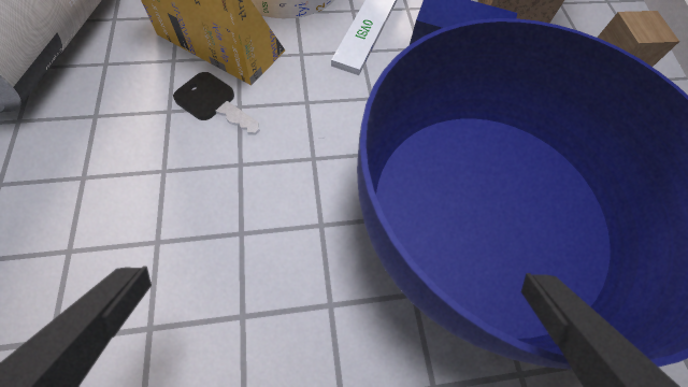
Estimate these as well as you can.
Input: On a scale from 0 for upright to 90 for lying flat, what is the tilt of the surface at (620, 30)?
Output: about 0°
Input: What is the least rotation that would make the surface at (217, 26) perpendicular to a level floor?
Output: about 0°
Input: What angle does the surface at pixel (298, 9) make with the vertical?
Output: about 5°
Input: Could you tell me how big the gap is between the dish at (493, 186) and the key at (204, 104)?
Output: about 6.0 cm
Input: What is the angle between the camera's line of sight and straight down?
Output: about 27°
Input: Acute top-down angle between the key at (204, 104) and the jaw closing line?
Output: about 36°
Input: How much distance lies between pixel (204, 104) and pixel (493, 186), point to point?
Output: about 15.0 cm
